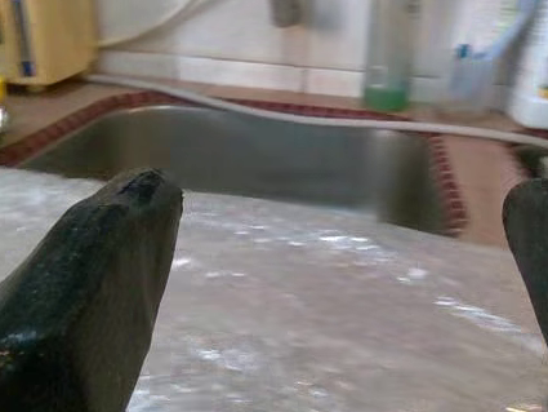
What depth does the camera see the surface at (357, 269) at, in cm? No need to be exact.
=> 28 cm
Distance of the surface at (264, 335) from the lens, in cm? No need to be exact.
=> 24 cm
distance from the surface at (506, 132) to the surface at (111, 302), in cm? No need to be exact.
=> 62 cm
